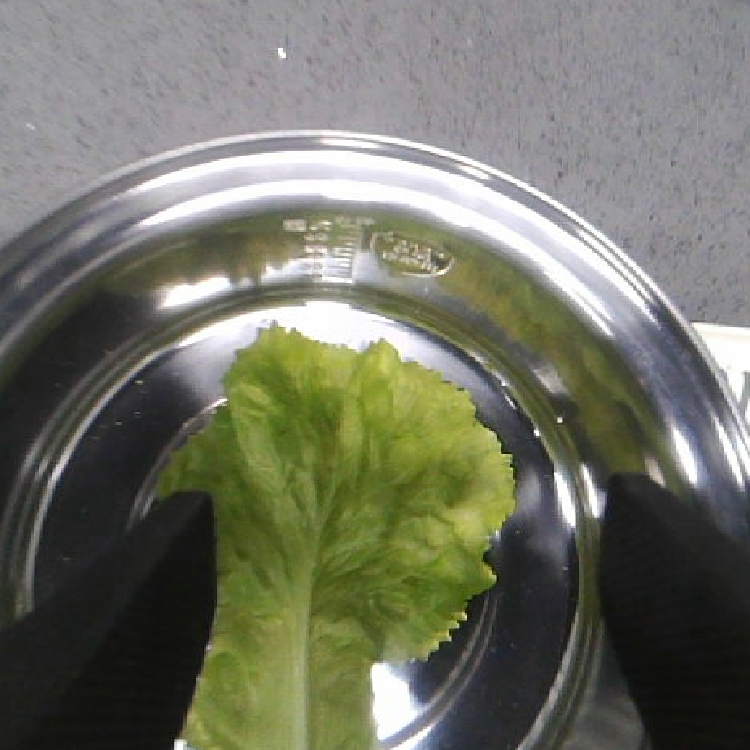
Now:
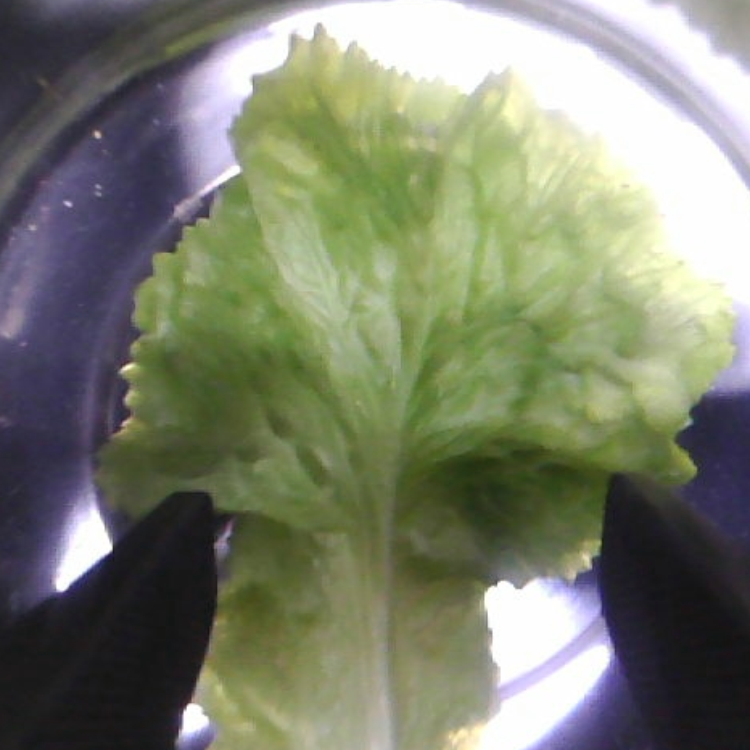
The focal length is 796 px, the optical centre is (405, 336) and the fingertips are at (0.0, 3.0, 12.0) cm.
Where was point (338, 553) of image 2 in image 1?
[276, 633]
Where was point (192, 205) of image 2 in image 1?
[194, 422]
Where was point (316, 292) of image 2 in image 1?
[267, 471]
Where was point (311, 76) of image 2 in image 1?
[268, 349]
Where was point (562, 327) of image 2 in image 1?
[414, 490]
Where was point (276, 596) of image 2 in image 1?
[237, 660]
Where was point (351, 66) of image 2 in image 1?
[292, 342]
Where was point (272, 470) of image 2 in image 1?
[237, 579]
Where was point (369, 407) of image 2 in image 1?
[297, 540]
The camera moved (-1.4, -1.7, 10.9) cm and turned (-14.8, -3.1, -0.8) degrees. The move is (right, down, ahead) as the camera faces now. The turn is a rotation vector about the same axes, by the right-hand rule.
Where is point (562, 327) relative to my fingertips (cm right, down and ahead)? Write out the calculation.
In image 1: (414, 490)
Lens distortion: small
Corrected for the turn = (414, 490) rotated by (14.8, 3.1, 0.8) degrees = (456, 283)
Disparity in x = 456 - 562 = -106 px
Pixels from centre = 456 - 405 = 51 px
Depth = (focal length * move right - pixels from centre * move ahead) / disparity = (796 * (-1.4) - 51 * 10.9) / (-106) = (-1114.4 - 555.9) / (-106) = -1670.3 / (-106) = 15.8 cm
Right of the camera = (x - centre x) * depth / focal length = (562 - 405) * 15.8 / 796 = 3.1 cm
Down from the camera = (y - centre y) * depth / focal length = (327 - 336) * 15.8 / 796 = -0.2 cm
From the fingertips = (right, down, depth) - fingertips = (3.1, -0.2, 15.8) - (0.0, 3.0, 12.0) = (3.1, -3.2, 3.8) cm
Is that point where the fingertips would close? no
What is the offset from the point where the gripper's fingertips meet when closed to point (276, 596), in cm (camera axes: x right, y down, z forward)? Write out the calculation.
In image 1: (237, 660)
Lens distortion: small
Corrected for the turn = (237, 660) rotated by (14.8, 3.1, 0.8) degrees = (288, 435)
Disparity in y = 435 - 596 = -161 px
Pixels from centre = 435 - 336 = 99 px
Depth = (focal length * move down - pixels from centre * move ahead) / disparity = (796 * (-1.7) - 99 * 10.9) / (-161) = (-1353.2 - 1079.1) / (-161) = -2432.3 / (-161) = 15.1 cm
Right of the camera = (x - centre x) * depth / focal length = (276 - 405) * 15.1 / 796 = -2.4 cm
Down from the camera = (y - centre y) * depth / focal length = (596 - 336) * 15.1 / 796 = 4.9 cm
From the fingertips = (right, down, depth) - fingertips = (-2.4, 4.9, 15.1) - (0.0, 3.0, 12.0) = (-2.4, 1.9, 3.1) cm
Is that point where the fingertips would close? no
